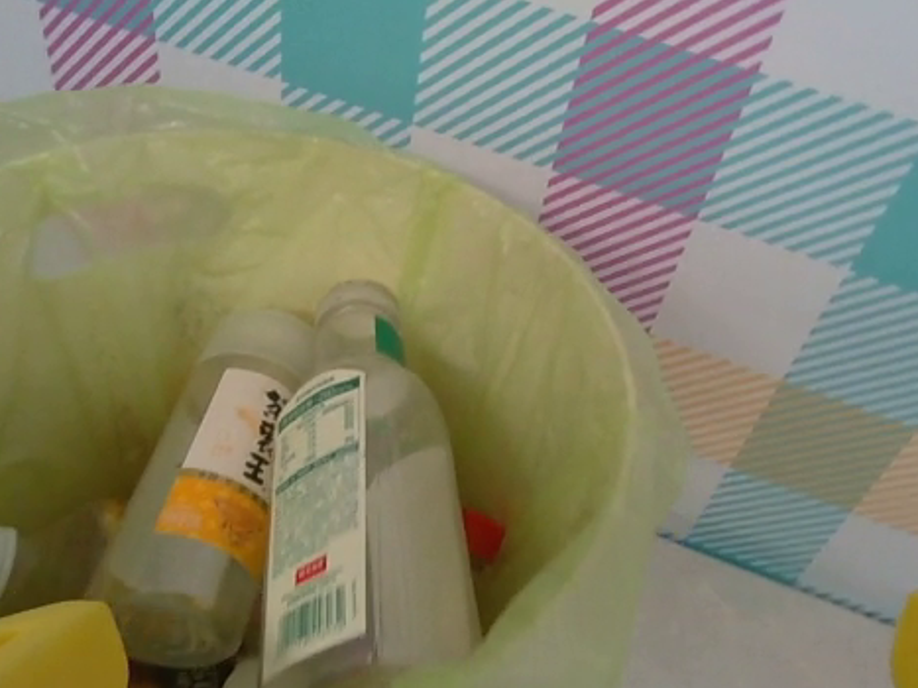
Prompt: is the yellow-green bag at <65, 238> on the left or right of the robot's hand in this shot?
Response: left

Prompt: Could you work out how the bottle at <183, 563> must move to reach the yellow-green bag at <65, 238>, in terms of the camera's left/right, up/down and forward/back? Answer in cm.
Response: left 6.4 cm, then up 12.1 cm, then forward 3.8 cm

